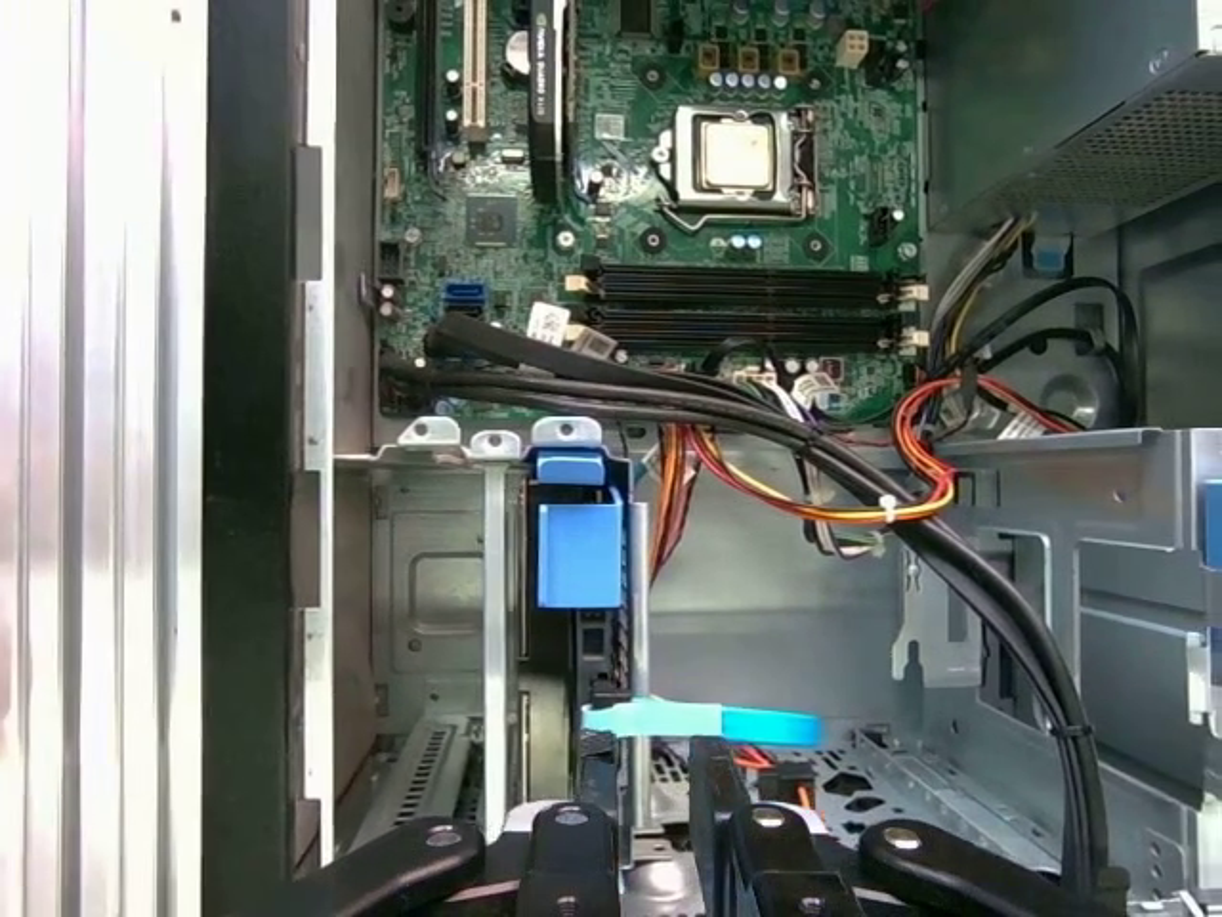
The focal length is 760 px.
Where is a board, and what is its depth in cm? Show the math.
Position in the image: (461, 205)
Opposite edges: (382, 179), (917, 179)
Span in pixels = 917 - 382 = 535 px
Real span ≈ 24.3 cm
Distance = focal length * real span / span in pixels = 760 * 24.3 / 535 = 34.5 cm
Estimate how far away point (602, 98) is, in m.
0.34
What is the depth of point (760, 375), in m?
0.32
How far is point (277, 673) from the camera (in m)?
0.17
